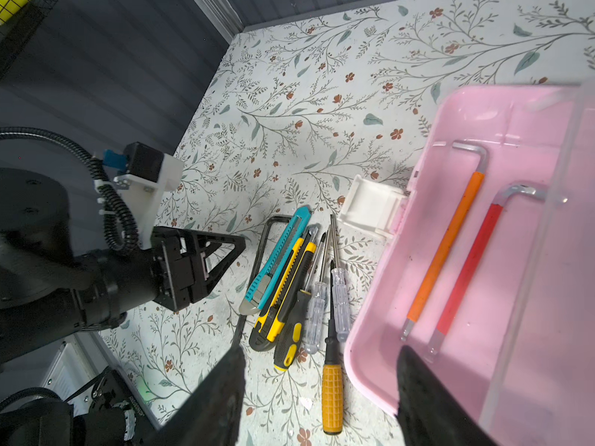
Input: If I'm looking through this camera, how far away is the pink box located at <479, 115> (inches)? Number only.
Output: 9.8
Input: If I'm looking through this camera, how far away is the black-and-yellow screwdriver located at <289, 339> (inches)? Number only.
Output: 11.1
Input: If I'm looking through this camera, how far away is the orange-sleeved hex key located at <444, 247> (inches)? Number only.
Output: 9.9
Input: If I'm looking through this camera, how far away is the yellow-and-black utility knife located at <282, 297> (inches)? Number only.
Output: 12.5
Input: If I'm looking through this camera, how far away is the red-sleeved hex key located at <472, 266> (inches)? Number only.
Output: 9.4
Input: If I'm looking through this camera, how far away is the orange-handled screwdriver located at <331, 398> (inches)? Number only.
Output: 9.7
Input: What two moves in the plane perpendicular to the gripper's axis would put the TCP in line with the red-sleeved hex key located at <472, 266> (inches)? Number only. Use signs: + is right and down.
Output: 5.8, 2.3
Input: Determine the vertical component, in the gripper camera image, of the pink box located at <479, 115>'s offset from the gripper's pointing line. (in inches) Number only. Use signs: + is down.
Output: -2.4
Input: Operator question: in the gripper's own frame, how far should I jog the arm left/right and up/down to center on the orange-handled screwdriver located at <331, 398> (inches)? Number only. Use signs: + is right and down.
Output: 0.5, 6.8
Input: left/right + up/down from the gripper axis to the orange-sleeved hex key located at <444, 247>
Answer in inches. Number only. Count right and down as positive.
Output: 5.0, 2.0
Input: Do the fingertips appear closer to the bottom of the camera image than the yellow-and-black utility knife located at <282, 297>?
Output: yes
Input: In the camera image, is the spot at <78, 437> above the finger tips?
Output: no
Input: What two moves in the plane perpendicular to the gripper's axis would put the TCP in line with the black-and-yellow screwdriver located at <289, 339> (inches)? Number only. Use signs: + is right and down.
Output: -1.3, 6.1
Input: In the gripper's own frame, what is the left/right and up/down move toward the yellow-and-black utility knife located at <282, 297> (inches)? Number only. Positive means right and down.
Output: -1.8, 5.6
